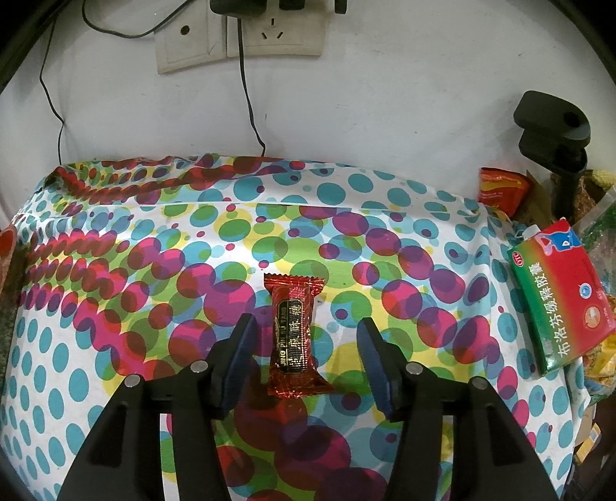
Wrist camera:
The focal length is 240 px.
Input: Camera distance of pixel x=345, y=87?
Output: 6.9 inches.
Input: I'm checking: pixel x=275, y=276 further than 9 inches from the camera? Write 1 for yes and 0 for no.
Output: 0
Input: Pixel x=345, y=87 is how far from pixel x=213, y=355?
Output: 9.1 inches.
